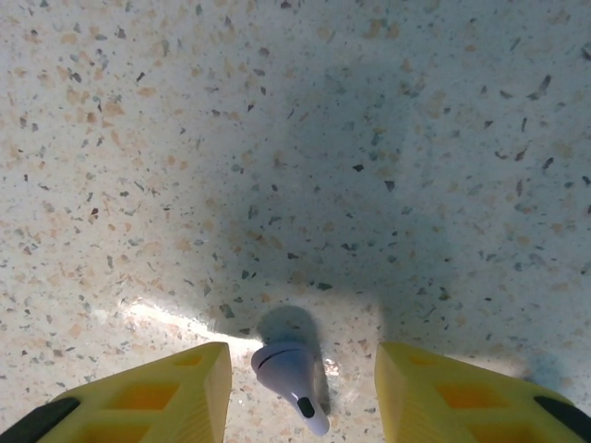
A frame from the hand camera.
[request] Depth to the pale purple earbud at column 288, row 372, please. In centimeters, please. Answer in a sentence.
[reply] The distance from the camera to the pale purple earbud at column 288, row 372 is 9.0 centimeters.
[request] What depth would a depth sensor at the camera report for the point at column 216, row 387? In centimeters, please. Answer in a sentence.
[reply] The z-distance from the camera to the point at column 216, row 387 is 8.1 centimeters.
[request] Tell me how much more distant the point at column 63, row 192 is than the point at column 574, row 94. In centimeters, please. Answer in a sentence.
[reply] Subtracting the depth of the point at column 574, row 94 from that of the point at column 63, row 192 gives 2.0 centimeters.
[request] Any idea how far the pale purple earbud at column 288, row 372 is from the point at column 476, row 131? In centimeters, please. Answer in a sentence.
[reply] The actual distance between the pale purple earbud at column 288, row 372 and the point at column 476, row 131 is close to 7.2 centimeters.
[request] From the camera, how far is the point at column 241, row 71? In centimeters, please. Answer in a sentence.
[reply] In this image, the depth of the point at column 241, row 71 is roughly 8.3 centimeters.
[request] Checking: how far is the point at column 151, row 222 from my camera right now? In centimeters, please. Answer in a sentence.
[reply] The point at column 151, row 222 has a depth from the camera of 9.6 centimeters.
